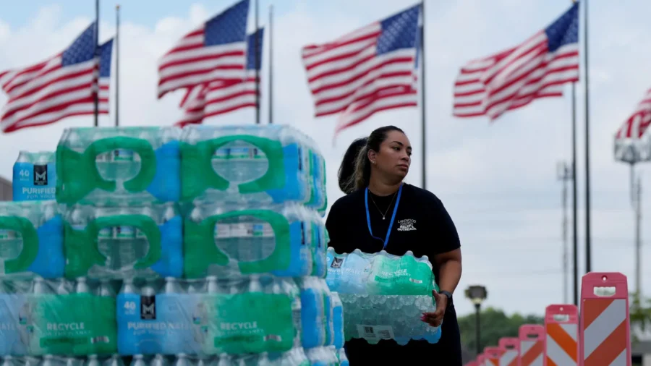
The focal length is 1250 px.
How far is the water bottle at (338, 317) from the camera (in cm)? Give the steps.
Edge pixels: (336, 292), (339, 348)
Real span: about 33.1 cm
Span in the image = sqrt((339 - 336)^2 + (348 - 292)^2) = 56 px
Depth = focal length * real span / span in the image = 1250 * 33.1 / 56 = 738.8 cm
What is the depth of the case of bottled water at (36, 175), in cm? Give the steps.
Edge pixels: (33, 152), (33, 200)
Real span: about 31.8 cm
Span in the image = 200 - 152 = 48 px
Depth = focal length * real span / span in the image = 1250 * 31.8 / 48 = 828.1 cm
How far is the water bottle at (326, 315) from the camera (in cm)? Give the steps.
Edge pixels: (323, 279), (329, 345)
Real span: about 37.2 cm
Span in the image = sqrt((329 - 323)^2 + (345 - 279)^2) = 66 px
Depth = focal length * real span / span in the image = 1250 * 37.2 / 66 = 704.5 cm
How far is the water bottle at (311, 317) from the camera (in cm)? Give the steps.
Edge pixels: (311, 276), (313, 347)
Real span: about 38.3 cm
Span in the image = sqrt((313 - 311)^2 + (347 - 276)^2) = 71 px
Depth = focal length * real span / span in the image = 1250 * 38.3 / 71 = 674.3 cm
